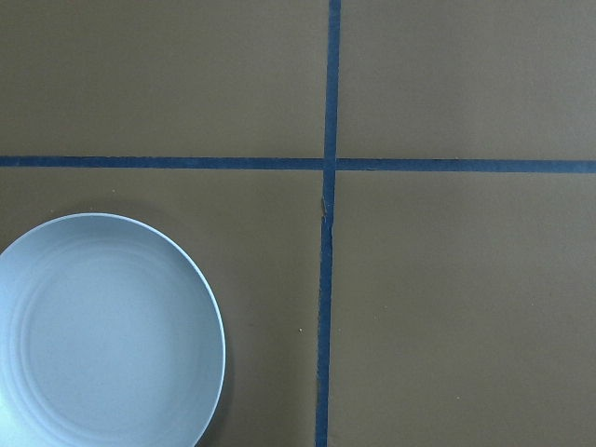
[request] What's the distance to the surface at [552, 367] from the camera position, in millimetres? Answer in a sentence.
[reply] That's 347 mm.
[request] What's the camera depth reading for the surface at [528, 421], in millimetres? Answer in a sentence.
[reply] It's about 346 mm away.
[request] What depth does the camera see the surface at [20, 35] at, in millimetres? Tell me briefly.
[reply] Looks like 404 mm.
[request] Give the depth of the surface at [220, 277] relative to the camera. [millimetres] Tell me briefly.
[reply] About 377 mm.
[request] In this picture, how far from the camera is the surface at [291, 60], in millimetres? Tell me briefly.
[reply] Roughly 378 mm.
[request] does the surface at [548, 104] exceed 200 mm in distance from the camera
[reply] Yes.
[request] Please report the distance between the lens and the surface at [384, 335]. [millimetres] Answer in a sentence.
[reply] The camera is 360 mm from the surface at [384, 335].
